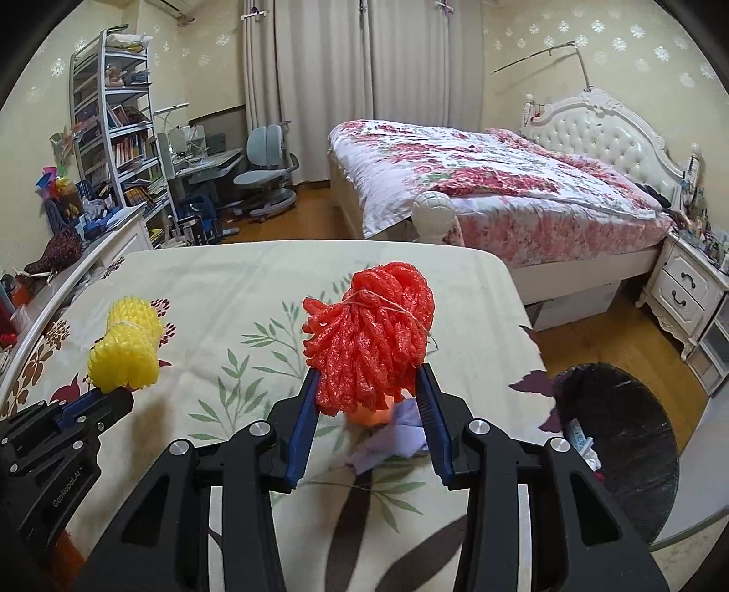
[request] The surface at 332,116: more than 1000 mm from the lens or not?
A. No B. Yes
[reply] B
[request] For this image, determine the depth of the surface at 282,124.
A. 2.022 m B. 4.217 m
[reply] A
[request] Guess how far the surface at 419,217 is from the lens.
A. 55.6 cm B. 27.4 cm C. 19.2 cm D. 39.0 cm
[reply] A
